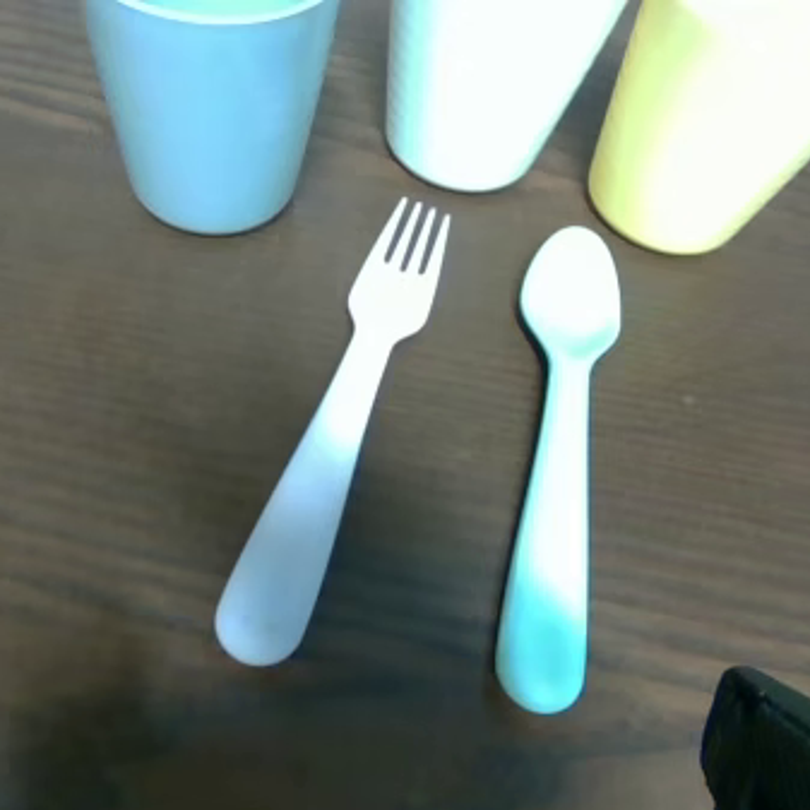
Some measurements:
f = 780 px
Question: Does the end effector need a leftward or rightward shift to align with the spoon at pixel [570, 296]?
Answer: right

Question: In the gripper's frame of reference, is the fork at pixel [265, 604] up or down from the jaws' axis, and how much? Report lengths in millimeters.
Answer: down: 51 millimeters

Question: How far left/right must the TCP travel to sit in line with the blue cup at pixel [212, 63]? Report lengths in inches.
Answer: left: 1.1 inches

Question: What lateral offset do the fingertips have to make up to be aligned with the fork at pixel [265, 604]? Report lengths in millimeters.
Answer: left: 13 millimeters

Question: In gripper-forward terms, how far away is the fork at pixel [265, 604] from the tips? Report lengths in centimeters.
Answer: 8.5 centimeters

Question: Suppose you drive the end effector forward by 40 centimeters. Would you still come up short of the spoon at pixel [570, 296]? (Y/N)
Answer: N

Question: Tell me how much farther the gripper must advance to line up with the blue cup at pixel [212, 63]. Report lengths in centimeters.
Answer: 14.7 centimeters

